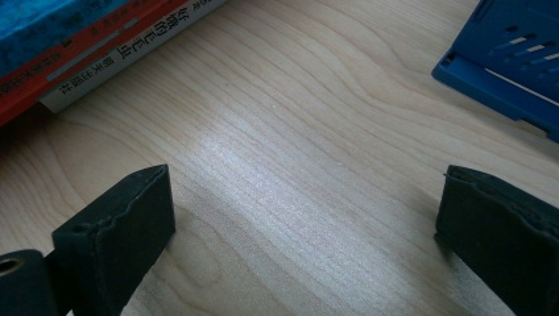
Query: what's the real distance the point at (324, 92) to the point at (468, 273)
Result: 8.4 cm
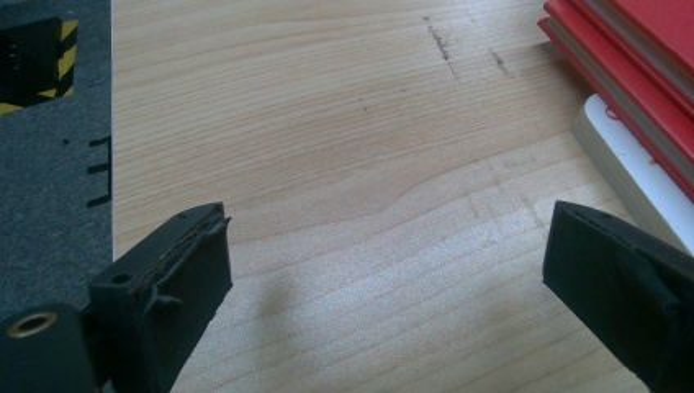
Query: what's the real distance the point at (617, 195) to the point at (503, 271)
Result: 5.1 cm
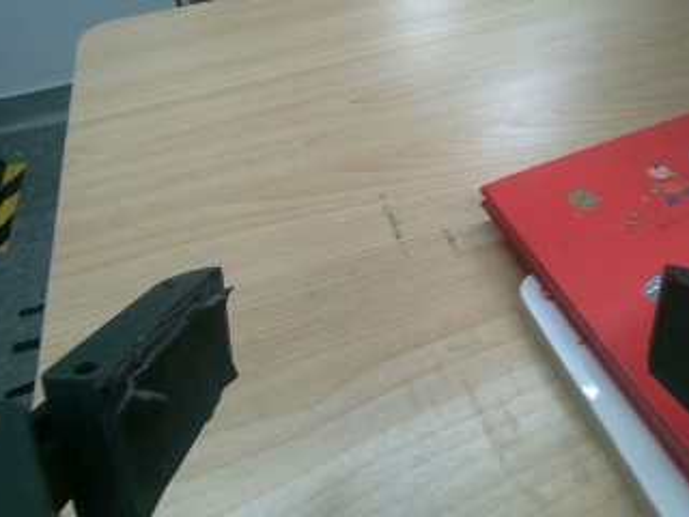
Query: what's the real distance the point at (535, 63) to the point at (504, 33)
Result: 4.3 cm
